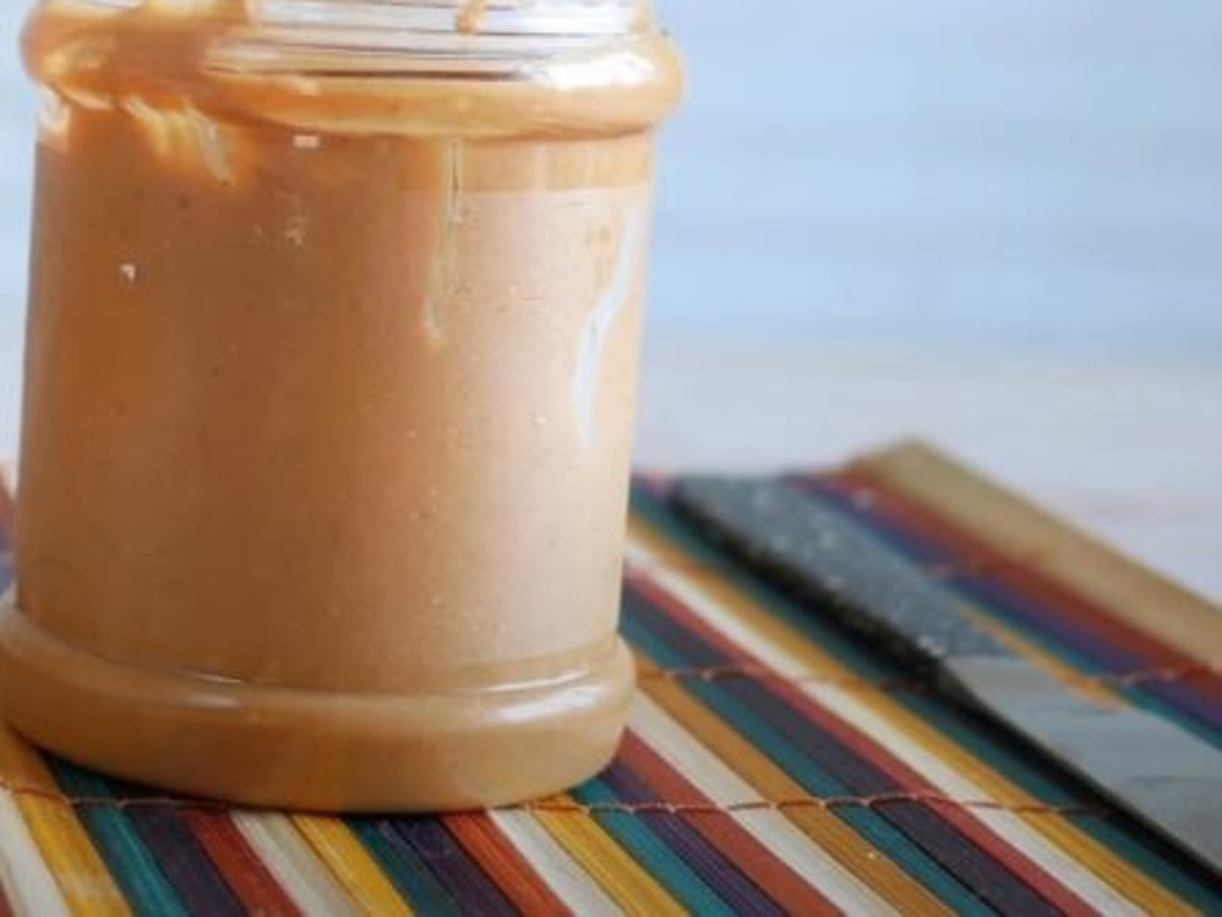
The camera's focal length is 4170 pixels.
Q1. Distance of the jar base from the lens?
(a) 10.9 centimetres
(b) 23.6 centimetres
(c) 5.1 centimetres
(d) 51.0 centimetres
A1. d

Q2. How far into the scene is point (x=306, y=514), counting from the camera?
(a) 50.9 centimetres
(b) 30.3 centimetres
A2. a

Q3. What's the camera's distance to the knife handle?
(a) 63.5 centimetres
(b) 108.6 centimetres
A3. a

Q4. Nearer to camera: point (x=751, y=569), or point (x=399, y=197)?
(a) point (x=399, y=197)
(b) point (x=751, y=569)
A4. a

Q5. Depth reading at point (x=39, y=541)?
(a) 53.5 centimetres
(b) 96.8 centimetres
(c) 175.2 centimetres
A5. a

